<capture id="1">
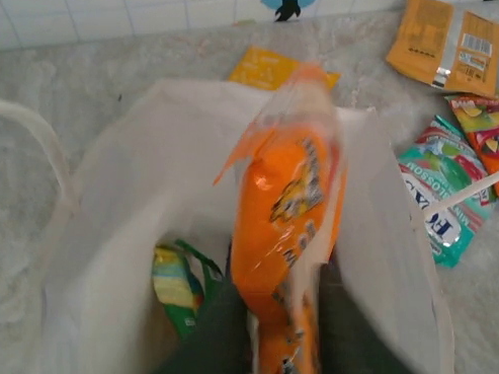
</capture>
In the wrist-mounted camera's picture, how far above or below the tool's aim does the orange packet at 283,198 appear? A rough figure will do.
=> up: 3 centimetres
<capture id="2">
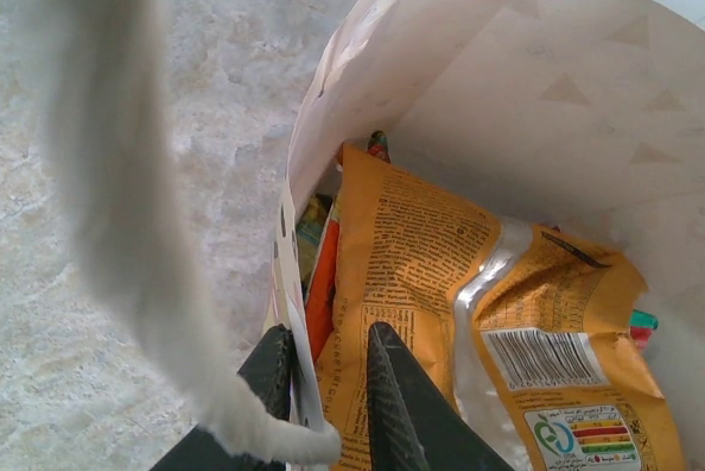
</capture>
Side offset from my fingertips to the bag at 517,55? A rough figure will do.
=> right: 6 centimetres
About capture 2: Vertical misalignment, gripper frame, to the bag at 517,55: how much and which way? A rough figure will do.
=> up: 4 centimetres
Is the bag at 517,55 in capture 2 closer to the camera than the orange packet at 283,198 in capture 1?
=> no
